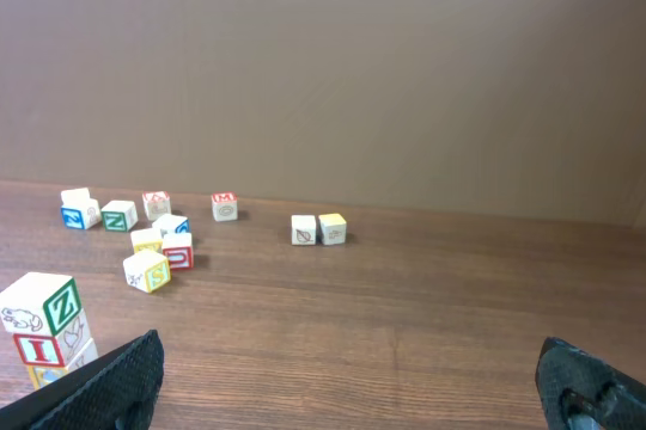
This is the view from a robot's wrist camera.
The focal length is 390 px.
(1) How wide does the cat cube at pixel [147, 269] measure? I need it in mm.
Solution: About 41 mm.
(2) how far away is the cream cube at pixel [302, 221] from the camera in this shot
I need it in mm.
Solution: About 503 mm.
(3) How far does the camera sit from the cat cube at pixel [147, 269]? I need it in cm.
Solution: About 38.4 cm.
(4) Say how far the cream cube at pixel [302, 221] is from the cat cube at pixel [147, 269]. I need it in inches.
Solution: About 7.4 in.
